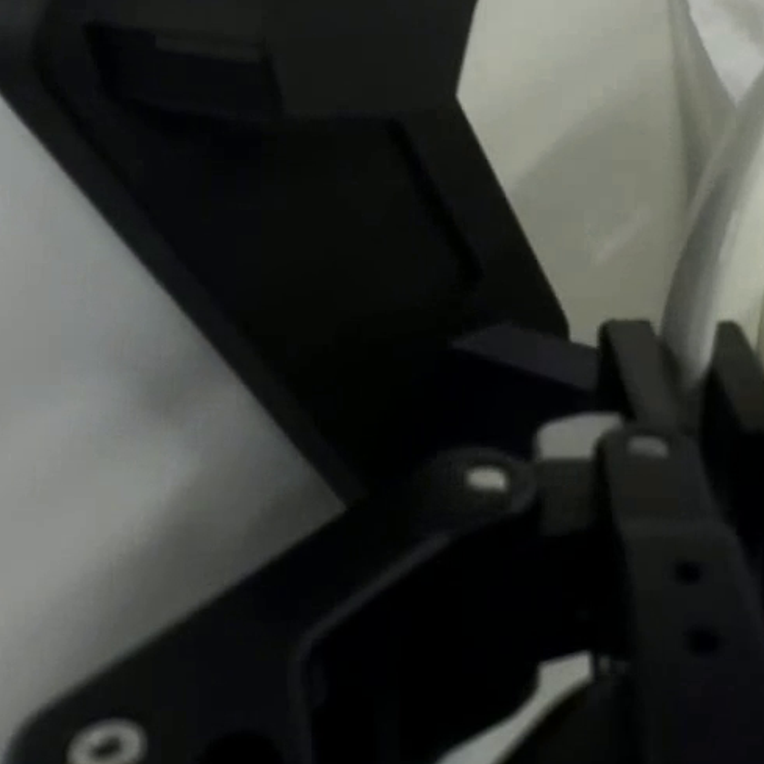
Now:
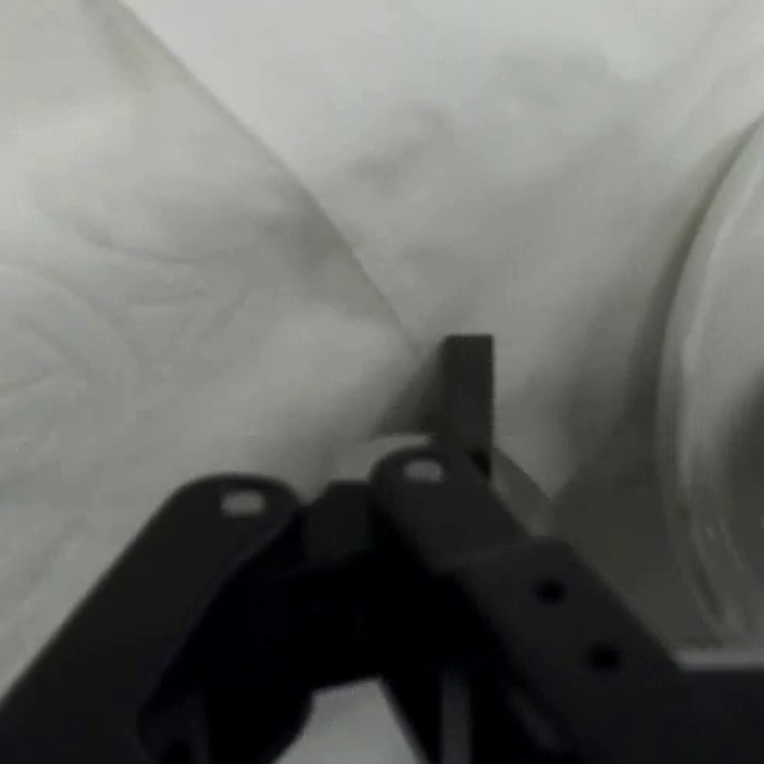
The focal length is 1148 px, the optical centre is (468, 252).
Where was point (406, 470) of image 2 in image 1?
on the gripper
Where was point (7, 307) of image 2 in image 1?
out of view
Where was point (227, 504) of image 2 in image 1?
on the gripper
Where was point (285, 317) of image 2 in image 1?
out of view
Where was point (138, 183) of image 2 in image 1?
out of view
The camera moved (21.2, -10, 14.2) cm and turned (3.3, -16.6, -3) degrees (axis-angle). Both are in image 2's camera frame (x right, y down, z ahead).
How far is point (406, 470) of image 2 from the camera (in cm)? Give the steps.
In image 1: it moves with the camera, so can't triangulate
Estimated depth: about 12.3 cm
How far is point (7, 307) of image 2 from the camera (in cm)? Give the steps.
In image 1: out of view, so can't triangulate
Estimated depth: about 12.9 cm
